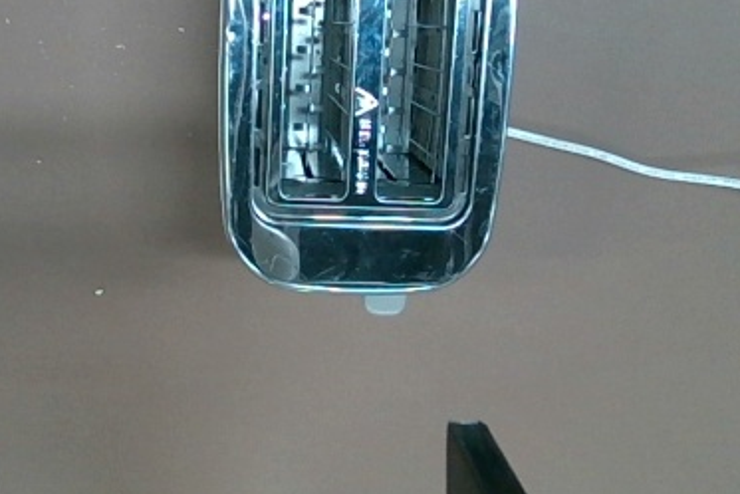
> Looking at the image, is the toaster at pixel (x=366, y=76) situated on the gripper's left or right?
right
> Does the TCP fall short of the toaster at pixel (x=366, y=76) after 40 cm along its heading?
no
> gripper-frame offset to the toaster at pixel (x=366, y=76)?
right by 6.4 cm, up by 7.4 cm, forward by 25.3 cm
